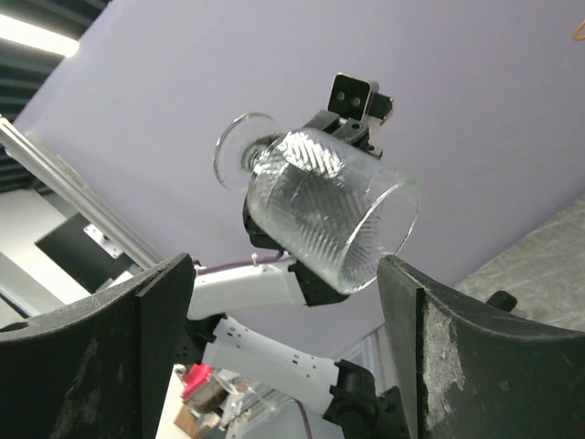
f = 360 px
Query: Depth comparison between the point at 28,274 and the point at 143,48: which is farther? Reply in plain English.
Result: Looks like the point at 28,274.
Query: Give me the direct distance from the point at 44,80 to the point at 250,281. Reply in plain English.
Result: It's about 321.8 cm.
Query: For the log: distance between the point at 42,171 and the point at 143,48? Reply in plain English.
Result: ~35.2 cm
